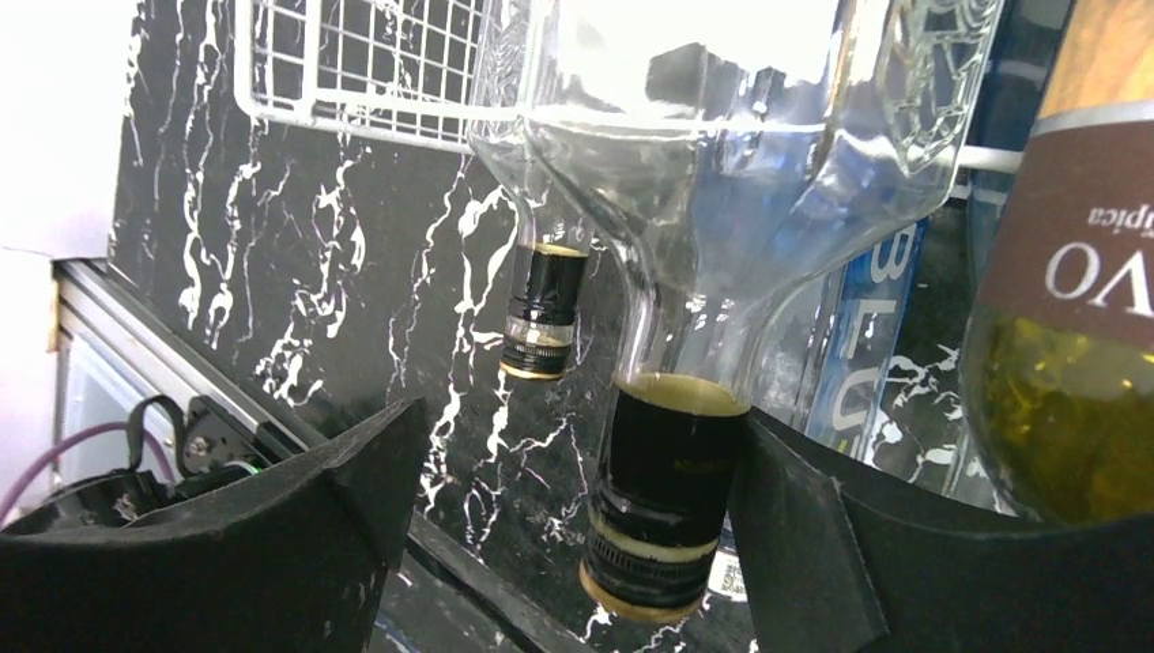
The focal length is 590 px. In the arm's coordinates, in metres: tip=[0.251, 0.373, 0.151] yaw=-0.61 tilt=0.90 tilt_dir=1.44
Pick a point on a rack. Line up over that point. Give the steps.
Rack: at (368, 68)
Going straight down, the gripper lands at: (718, 346)
Error right in the image ~ -0.202 m
Error up in the image ~ 0.149 m
Image right, in the arm's axes = (cos(yaw), sin(yaw)) = (cos(-0.61), sin(-0.61)) = (0.820, -0.573)
Image up, in the arm's axes = (-sin(yaw), cos(yaw)) = (0.573, 0.820)
Move = error right * image right + error up * image up = -0.202 * (0.820, -0.573) + 0.149 * (0.573, 0.820) = (-0.080, 0.238) m
New position = tip + move = (0.251, 0.373) + (-0.080, 0.238) = (0.171, 0.611) m
Distance to move = sqrt((-0.080)**2 + 0.238**2) = 0.251 m
Lined up before moving (within 0.02 m)? 0.251 >= 0.02, so no
